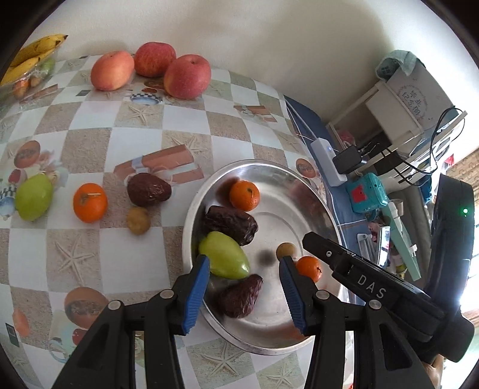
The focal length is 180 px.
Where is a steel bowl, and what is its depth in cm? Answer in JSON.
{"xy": [305, 185], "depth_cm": 25.1}
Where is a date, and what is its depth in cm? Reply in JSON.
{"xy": [148, 189], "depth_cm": 14.6}
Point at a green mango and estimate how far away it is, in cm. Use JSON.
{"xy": [224, 254], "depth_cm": 15.1}
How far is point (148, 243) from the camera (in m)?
0.153
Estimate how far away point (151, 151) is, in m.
0.180
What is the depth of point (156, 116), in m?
0.199
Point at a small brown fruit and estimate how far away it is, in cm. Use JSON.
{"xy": [137, 221], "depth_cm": 13.8}
